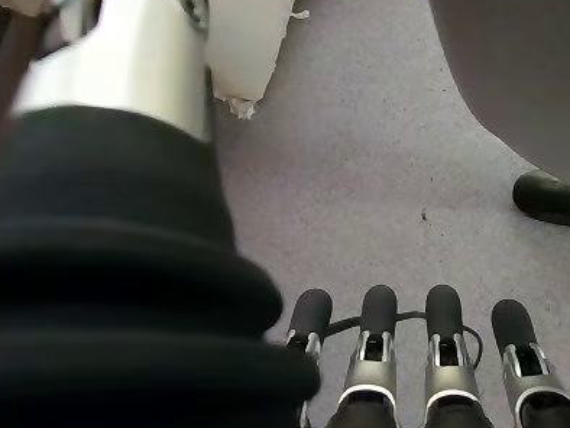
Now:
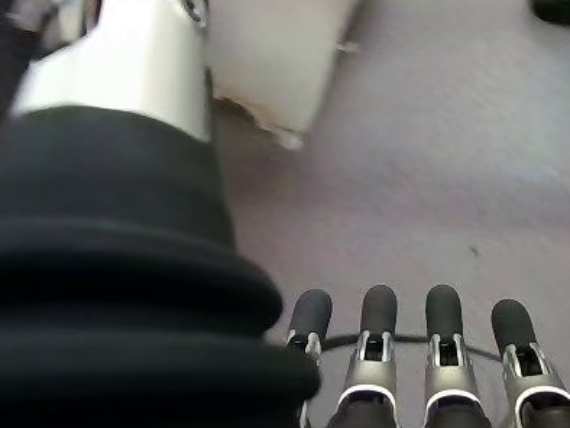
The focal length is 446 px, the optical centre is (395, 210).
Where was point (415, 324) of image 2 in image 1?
hidden
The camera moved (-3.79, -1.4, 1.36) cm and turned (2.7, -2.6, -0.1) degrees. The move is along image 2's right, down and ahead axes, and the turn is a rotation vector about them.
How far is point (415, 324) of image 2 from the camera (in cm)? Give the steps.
Match in image 1: hidden, so can't triangulate
Depth ≈ 62.1 cm
